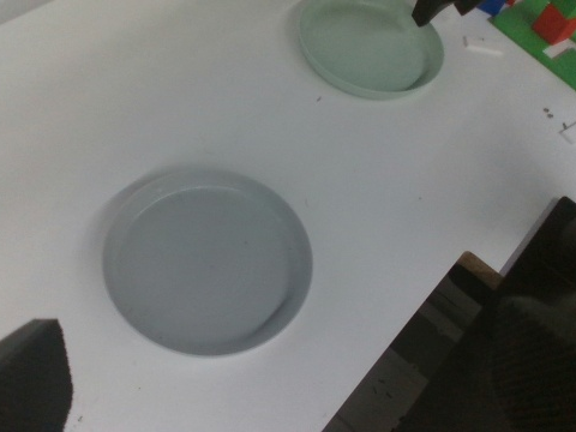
Query: whats closer to the camera the surface at (244, 161) or the surface at (3, 286)
Result: the surface at (3, 286)
Query: How far does the surface at (33, 40) lie from the point of view of this shot?
Result: 59.6 cm
Query: Is distance camera to the surface at (345, 336) smaller than 20 cm?
Result: no
Query: Checking: how far is the surface at (125, 151) from my camera right now?
Result: 54.5 cm
Query: From this vantage point, how far off is the surface at (541, 215)?
Result: 62.1 cm
Query: What distance separates the surface at (349, 35) from the camera?
Result: 70.9 cm
